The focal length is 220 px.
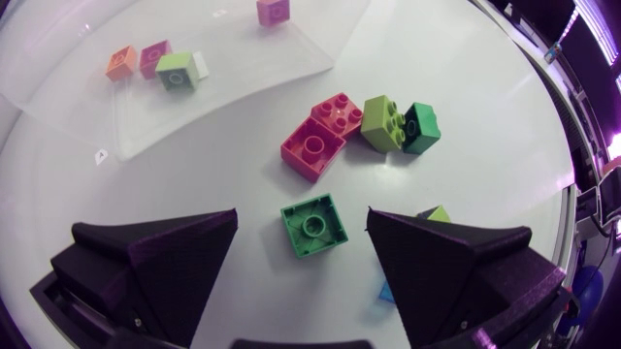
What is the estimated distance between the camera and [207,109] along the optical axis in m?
0.175

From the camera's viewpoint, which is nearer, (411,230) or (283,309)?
(411,230)

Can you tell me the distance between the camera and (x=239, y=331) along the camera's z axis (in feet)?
0.361

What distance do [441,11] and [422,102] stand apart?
1.152 ft

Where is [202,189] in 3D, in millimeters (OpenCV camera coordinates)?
(-72, 23, 148)

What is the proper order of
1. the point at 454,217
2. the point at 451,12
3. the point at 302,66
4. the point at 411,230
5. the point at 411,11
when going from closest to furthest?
1. the point at 411,230
2. the point at 454,217
3. the point at 302,66
4. the point at 411,11
5. the point at 451,12

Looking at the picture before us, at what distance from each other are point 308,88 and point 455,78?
208mm

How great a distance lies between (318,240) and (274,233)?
3.2cm

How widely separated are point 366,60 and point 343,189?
0.147 m

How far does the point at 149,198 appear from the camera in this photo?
0.460ft

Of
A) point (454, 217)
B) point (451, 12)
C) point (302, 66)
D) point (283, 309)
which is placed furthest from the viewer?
point (451, 12)

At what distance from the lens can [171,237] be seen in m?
0.054

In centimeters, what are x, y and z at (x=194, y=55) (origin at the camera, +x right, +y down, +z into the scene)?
(-11.7, -11.2, 20.2)

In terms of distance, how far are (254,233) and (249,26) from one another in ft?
0.750

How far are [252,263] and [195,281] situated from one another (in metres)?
0.072

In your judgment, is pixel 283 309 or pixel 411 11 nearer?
pixel 283 309

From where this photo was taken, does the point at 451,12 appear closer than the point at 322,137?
No

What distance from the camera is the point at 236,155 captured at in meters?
0.160

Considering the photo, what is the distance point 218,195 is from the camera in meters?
0.147

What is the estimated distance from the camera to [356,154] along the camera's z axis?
0.168 metres

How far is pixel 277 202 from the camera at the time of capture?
14.9 cm

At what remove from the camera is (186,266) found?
60 mm

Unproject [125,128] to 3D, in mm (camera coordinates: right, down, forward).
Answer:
(-170, -29, 162)
